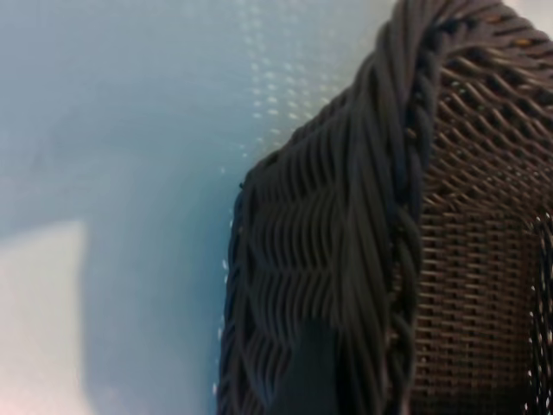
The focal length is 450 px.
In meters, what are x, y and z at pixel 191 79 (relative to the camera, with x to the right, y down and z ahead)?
(-0.033, -0.043, 0.164)

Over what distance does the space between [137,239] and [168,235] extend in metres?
0.011

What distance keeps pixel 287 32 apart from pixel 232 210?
80 millimetres

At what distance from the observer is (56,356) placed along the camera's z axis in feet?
0.463

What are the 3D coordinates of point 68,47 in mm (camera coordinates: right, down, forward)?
(-65, -45, 137)

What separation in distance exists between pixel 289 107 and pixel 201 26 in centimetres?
5.0

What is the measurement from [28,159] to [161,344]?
7.8 cm

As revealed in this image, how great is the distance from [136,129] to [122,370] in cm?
8.3

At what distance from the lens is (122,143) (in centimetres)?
14.9

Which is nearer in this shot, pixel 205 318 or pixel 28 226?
pixel 28 226

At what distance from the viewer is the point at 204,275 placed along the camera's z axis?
17.2 centimetres

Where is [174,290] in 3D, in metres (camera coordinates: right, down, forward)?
(-0.040, 0.035, 0.164)

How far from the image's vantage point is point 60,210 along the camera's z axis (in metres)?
0.138

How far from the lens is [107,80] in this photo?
0.476 feet

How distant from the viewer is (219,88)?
17.2 centimetres

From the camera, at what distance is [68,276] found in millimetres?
141

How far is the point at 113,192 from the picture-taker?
148 mm

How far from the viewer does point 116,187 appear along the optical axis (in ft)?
0.486

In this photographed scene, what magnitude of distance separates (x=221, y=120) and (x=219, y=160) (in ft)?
0.051

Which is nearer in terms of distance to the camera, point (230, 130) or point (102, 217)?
point (102, 217)

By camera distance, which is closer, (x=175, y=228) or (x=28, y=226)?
(x=28, y=226)
